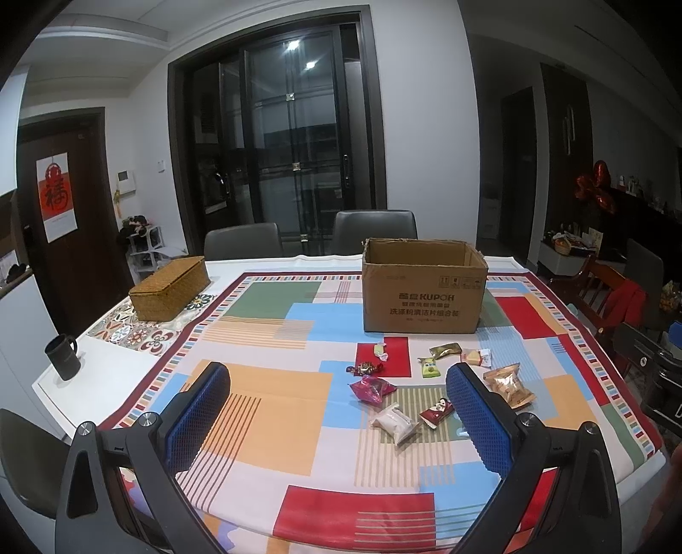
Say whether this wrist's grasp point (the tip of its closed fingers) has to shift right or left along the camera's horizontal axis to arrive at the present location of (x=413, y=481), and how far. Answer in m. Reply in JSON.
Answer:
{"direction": "right", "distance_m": 0.091}

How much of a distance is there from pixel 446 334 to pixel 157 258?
2210 millimetres

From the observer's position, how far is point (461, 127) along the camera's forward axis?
1.210m

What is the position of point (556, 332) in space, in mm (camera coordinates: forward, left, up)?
(436, -493, -96)

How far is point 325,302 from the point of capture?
0.647 meters

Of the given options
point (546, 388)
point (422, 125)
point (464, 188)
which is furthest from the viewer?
point (464, 188)

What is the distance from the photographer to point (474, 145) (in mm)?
1247

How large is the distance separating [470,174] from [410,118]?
491mm

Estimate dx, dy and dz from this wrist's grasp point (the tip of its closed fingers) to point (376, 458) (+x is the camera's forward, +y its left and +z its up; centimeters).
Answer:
(15.2, -4.9, -17.9)

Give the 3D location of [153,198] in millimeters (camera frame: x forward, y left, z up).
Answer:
(1727, 1564, 778)

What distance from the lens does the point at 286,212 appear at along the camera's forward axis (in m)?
1.771

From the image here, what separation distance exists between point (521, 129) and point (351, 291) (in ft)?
10.645

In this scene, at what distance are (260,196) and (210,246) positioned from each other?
82.4 centimetres

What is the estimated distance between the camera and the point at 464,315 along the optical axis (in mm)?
464

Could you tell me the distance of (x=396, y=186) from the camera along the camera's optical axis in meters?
1.461

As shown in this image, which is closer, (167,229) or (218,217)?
(167,229)

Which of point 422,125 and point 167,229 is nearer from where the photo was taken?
point 422,125

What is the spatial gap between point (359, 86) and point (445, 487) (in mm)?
1844

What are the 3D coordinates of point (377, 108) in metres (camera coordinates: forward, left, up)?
(1.255, -0.228, 1.059)

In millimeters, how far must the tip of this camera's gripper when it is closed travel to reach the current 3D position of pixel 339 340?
384

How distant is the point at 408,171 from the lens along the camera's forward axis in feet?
4.618

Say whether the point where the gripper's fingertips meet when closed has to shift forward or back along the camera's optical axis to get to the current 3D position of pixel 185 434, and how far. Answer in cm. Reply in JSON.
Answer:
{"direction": "back", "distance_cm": 6.4}

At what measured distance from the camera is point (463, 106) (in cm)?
114.4

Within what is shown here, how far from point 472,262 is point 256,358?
0.480 meters

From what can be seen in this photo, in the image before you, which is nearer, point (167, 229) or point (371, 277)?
point (371, 277)

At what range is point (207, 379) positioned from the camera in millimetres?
91

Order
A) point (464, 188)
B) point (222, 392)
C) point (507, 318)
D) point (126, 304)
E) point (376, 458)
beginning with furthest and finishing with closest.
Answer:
point (464, 188)
point (126, 304)
point (507, 318)
point (376, 458)
point (222, 392)
